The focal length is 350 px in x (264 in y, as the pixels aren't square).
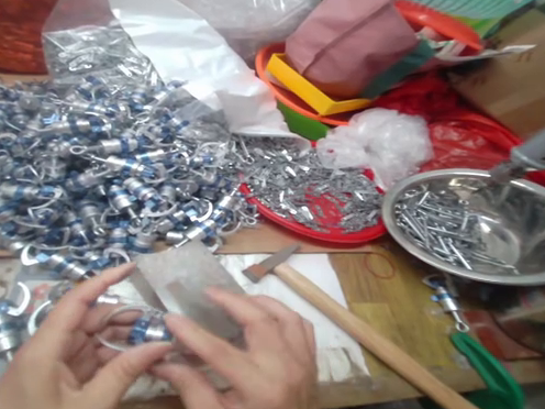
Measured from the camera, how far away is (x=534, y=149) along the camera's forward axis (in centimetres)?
30.9

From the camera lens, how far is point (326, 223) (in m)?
0.453

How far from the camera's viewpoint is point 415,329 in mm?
397

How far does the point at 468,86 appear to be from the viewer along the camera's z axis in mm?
512

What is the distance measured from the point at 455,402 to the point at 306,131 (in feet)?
2.006

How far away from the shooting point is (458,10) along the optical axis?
0.432 meters

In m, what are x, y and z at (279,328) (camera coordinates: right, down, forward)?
(0.003, 0.103, 0.232)

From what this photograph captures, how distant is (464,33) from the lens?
1.525 ft

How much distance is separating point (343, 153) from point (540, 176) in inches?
11.54

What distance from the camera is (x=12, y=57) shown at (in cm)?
42.3

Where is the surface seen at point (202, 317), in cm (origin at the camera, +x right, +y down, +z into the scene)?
(-5.4, 11.3, 27.0)

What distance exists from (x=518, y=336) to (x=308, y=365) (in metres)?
0.313

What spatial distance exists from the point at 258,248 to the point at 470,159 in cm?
36.6

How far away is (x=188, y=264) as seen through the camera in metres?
0.295

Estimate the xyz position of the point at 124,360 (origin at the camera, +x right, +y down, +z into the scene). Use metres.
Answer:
(-0.085, 0.116, 0.201)

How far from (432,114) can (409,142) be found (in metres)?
0.100

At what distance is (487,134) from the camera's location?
0.544 meters

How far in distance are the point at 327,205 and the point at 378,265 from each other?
0.377 feet
